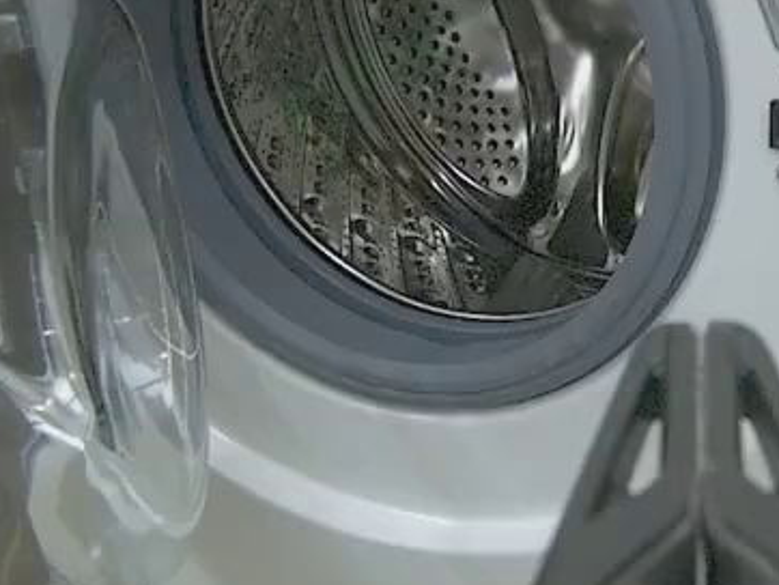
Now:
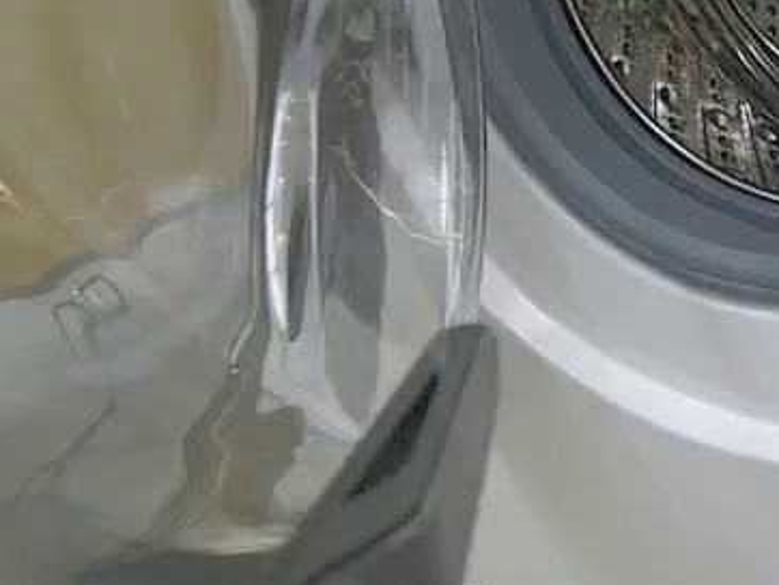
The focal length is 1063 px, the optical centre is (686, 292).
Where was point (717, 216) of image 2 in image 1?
[399, 335]
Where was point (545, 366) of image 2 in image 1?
[253, 498]
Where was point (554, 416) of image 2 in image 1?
[268, 544]
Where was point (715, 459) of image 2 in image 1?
[413, 556]
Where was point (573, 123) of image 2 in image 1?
[252, 260]
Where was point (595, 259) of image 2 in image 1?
[282, 383]
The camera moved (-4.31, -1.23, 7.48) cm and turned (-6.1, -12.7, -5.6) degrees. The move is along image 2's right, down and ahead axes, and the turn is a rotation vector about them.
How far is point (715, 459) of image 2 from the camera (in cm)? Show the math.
Same point in image 1: (413, 556)
Lens distortion: small
With the camera's turn undone = (413, 556) rotated by (6.1, 12.7, 5.6) degrees = (639, 417)
Parallax in x = 639 - 715 = -76 px
Pixels from centre = 639 - 686 = -47 px
Depth = (focal length * move right - pixels from centre * move ahead) / parallax = (1063 * (-4.31) - (-47) * 7.48) / (-76) = (-4581.53 - (-351.56)) / (-76) = -4229.97 / (-76) = 55.7 cm
